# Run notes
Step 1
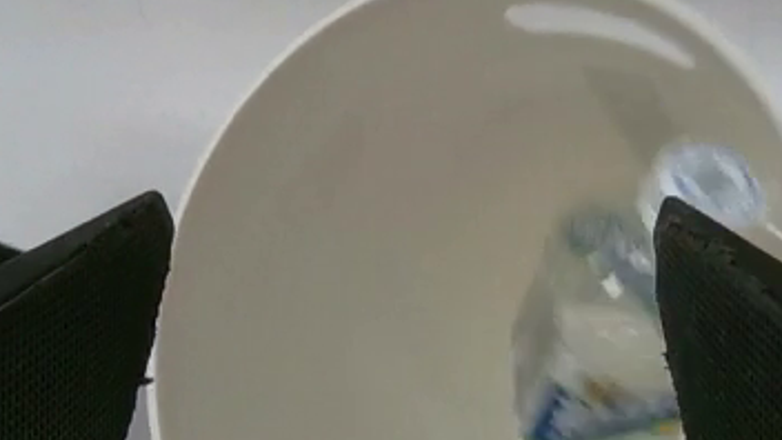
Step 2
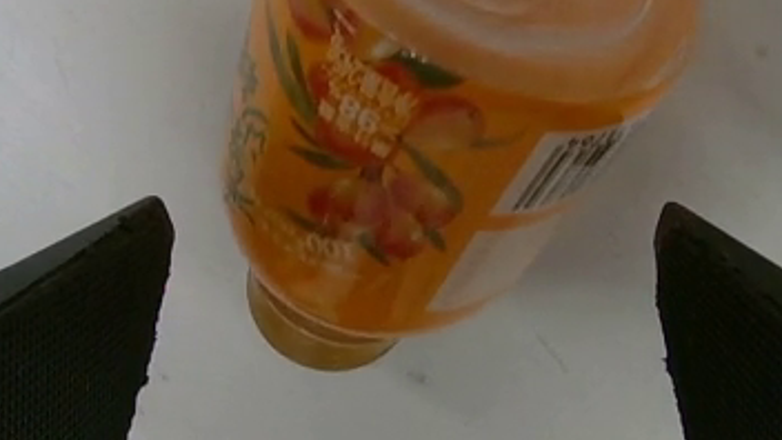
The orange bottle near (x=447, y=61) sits 52 mm from the gripper's fingertips.
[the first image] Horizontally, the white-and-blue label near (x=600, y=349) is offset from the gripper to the right.
